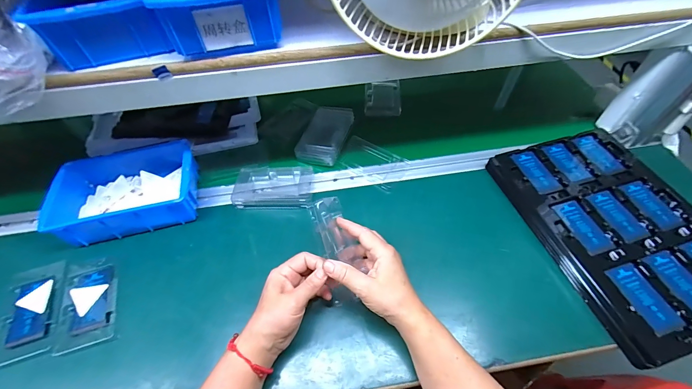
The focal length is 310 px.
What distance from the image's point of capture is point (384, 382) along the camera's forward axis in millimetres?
372

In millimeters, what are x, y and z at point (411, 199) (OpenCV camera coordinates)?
(111, 9, 524)

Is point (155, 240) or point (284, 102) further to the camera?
point (284, 102)

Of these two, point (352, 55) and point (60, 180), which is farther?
point (60, 180)

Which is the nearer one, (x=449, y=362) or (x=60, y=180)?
(x=449, y=362)

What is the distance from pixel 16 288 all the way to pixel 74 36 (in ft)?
1.23

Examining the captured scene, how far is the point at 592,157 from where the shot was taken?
0.52 metres

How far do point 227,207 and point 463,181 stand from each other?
40.2 cm

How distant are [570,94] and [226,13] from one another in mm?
848

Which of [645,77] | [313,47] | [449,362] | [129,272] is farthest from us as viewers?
[645,77]

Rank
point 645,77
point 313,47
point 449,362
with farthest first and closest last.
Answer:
1. point 645,77
2. point 313,47
3. point 449,362

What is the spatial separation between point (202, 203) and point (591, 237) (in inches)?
23.53

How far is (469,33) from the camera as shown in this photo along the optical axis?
341 millimetres

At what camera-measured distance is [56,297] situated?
1.427 feet

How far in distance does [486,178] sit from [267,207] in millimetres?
370

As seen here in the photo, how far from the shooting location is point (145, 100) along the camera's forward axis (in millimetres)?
408

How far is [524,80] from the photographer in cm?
84.7

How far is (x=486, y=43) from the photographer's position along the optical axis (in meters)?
0.41

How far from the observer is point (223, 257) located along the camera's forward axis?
0.46 meters

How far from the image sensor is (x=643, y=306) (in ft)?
1.27

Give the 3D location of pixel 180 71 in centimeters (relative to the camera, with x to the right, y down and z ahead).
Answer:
(-19.6, -14.5, 36.9)

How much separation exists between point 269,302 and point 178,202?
8.70 inches

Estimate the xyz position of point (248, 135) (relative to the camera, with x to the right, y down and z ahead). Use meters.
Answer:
(-0.190, -0.115, 0.606)
